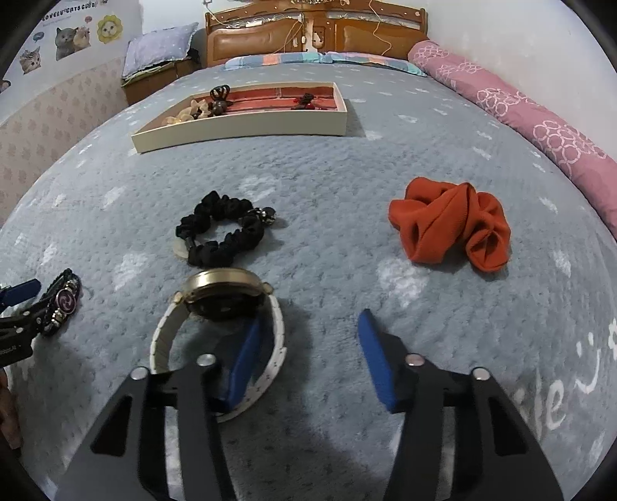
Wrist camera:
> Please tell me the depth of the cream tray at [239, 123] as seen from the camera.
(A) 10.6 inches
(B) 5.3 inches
A
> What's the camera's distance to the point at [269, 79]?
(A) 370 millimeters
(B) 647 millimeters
B
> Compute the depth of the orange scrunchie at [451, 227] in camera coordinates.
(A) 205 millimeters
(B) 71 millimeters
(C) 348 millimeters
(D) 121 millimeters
D
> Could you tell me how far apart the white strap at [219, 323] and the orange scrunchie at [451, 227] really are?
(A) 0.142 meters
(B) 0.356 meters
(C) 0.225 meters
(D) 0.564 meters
A
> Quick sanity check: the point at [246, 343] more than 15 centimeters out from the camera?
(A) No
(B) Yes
A
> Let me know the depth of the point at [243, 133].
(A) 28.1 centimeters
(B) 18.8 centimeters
A
